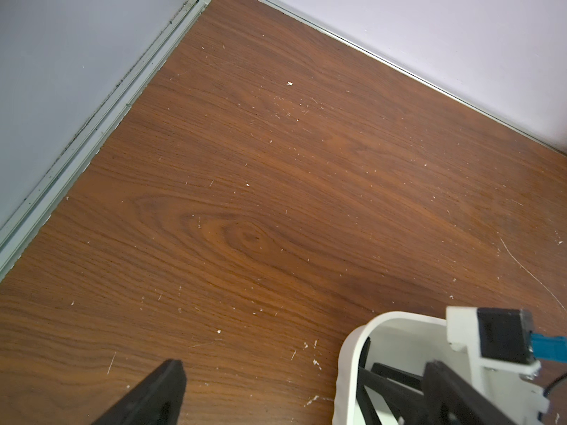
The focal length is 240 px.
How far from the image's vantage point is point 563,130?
1.367 feet

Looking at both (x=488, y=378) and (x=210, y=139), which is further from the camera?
(x=210, y=139)

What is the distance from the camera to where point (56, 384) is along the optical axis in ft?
0.68

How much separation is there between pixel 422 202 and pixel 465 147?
0.523ft

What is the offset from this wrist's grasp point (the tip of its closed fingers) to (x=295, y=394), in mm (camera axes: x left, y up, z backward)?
(-3, -112, -134)

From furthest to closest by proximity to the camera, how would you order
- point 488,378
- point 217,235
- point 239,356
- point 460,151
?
point 460,151 > point 217,235 > point 239,356 > point 488,378

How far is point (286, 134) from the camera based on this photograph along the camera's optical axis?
1.127 feet

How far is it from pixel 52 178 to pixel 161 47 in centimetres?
22.1

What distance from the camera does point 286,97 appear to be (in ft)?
1.21

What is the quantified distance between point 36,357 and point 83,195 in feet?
0.47

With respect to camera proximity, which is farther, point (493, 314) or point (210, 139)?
point (210, 139)

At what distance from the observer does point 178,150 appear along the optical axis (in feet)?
1.01

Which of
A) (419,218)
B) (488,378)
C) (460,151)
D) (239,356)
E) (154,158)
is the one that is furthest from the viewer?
(460,151)

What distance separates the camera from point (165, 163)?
0.30 metres

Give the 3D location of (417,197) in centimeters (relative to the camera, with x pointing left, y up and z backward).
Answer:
(-20.1, 2.1, -34.1)

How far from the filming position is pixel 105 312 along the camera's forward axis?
0.23 meters

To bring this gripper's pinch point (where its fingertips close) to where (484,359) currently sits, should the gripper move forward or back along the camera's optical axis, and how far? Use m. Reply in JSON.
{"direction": "forward", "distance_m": 0.048}

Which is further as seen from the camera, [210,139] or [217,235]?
[210,139]

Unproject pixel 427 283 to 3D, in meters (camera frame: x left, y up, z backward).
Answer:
(-0.188, -0.087, -0.291)

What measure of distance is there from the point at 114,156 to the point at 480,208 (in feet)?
1.68

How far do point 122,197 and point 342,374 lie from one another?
0.28 m

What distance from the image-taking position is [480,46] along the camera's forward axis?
37.2 cm

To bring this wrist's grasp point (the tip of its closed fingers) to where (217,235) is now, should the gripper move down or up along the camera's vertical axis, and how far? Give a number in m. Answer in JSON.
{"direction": "up", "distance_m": 0.030}

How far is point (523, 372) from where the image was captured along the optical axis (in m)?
0.12

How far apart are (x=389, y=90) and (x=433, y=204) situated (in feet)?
0.69

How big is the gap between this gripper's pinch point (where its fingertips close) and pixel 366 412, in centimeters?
15.0

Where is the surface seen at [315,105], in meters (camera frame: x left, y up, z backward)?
(-0.051, 0.154, -0.374)
